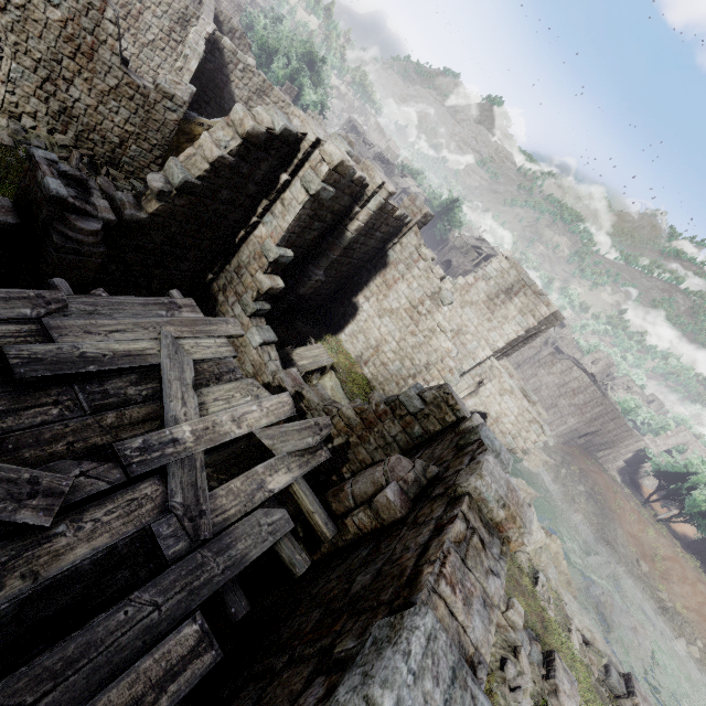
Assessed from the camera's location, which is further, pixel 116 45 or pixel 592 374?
pixel 592 374

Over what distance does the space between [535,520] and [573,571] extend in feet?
49.6

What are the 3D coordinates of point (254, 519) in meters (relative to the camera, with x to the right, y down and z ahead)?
(-1.03, 1.73, 3.68)

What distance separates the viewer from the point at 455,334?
2270cm

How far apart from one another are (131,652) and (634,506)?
5410cm

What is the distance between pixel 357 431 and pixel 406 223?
12.0m

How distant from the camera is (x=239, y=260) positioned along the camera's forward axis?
12008 millimetres

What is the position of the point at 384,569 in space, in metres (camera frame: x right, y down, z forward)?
(0.27, 1.84, 3.00)

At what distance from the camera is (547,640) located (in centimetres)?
1516

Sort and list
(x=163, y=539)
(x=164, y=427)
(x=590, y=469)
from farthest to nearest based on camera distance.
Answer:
(x=590, y=469), (x=164, y=427), (x=163, y=539)

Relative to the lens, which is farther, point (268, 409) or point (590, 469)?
point (590, 469)

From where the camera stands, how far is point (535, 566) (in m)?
19.4

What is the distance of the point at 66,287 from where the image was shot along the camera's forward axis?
412 cm

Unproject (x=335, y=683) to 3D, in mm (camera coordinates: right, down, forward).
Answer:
(-94, 1823, 1947)

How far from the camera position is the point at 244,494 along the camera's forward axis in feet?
12.5

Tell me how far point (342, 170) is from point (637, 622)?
3946 cm

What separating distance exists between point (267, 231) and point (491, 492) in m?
10.3

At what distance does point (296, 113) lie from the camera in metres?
10.1

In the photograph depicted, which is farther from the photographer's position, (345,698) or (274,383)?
(274,383)

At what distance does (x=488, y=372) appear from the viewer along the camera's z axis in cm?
2259

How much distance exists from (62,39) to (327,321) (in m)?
15.8

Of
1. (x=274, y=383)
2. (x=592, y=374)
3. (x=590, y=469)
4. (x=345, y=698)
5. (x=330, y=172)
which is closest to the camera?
(x=345, y=698)

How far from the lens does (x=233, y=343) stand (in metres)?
12.5
